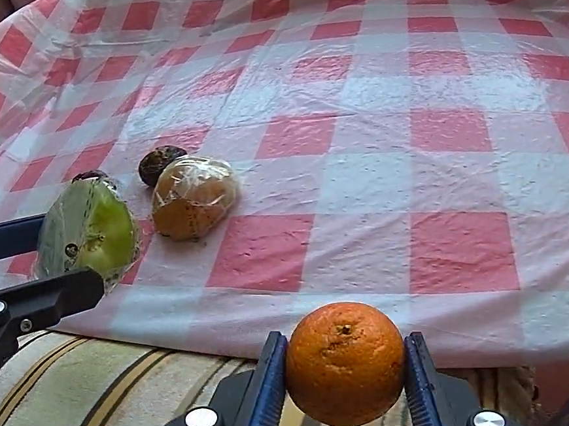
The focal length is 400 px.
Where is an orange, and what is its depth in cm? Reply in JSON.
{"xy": [344, 362], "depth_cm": 10.2}
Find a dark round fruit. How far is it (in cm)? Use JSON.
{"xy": [148, 173], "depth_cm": 27.7}
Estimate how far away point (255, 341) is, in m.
0.19
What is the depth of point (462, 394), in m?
0.09
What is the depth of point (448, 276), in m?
0.20
